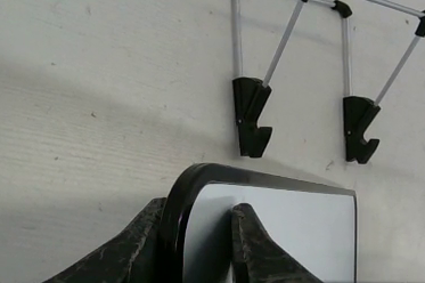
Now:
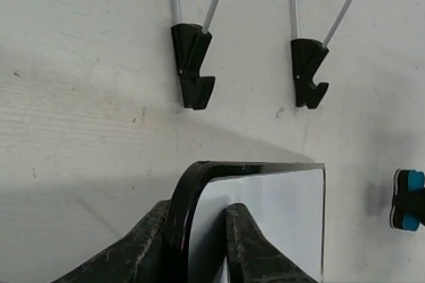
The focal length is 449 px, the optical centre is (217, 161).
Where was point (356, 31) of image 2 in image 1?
[406, 92]
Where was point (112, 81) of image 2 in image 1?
[176, 127]
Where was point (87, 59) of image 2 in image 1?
[155, 106]
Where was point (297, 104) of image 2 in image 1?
[348, 158]
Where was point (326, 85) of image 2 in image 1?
[377, 141]
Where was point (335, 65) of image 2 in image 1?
[386, 123]
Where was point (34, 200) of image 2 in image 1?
[98, 232]
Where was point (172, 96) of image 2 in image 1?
[230, 144]
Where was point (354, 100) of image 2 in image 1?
[403, 159]
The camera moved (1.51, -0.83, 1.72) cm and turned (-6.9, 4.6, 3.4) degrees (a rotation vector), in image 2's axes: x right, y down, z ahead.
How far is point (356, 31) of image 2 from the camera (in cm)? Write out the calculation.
Same point in image 1: (406, 92)
Lens distortion: small
Corrected for the turn = (406, 92) rotated by (6.9, -4.6, -3.4) degrees = (363, 28)
Parallax in x = 363 - 356 = 7 px, too small to triangulate
Estimated depth ~ 53.8 cm
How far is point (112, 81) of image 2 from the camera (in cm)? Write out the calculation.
Same point in image 1: (176, 127)
Lens distortion: small
Corrected for the turn = (176, 127) rotated by (6.9, -4.6, -3.4) degrees = (135, 75)
Parallax in x = 135 - 112 = 23 px
Pixels from centre = 135 - 217 = -82 px
Depth = (focal length * move right - pixels from centre * move ahead) / parallax = (449 * 1.51 - (-82) * 1.72) / 23 = (677.99 - (-141.04)) / 23 = 819.03 / 23 = 35.6 cm
